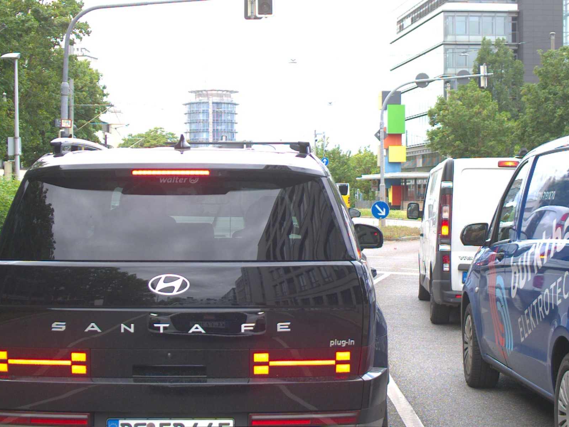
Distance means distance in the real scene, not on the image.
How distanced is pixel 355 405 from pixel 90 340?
3.61ft

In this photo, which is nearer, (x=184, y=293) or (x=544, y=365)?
(x=184, y=293)

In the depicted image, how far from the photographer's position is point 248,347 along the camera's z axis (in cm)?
487

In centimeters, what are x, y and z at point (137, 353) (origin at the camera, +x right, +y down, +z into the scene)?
(-59, 55, 487)

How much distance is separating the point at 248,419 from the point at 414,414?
3.78 metres

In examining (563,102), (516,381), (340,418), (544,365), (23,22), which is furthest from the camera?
(563,102)

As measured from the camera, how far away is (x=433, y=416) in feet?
27.3

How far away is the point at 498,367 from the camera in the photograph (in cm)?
900

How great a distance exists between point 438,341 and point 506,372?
403 cm

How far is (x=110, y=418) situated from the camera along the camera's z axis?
4847 mm

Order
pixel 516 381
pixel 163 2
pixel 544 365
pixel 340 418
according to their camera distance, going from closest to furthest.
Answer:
pixel 340 418, pixel 544 365, pixel 516 381, pixel 163 2

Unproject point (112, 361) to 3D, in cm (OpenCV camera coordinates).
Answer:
(-69, 59, 489)

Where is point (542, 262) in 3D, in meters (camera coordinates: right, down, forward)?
(1.51, 0.29, 7.14)

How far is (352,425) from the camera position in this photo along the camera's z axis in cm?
497

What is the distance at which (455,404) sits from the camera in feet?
29.3

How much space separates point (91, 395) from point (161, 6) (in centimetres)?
2440

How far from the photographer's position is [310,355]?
16.2 feet

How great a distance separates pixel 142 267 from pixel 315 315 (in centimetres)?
73

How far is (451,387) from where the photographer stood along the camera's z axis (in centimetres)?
980

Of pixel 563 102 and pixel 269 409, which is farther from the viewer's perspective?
pixel 563 102

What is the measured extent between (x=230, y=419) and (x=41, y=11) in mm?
45783

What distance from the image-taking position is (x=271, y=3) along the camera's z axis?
27780 mm

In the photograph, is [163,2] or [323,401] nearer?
[323,401]
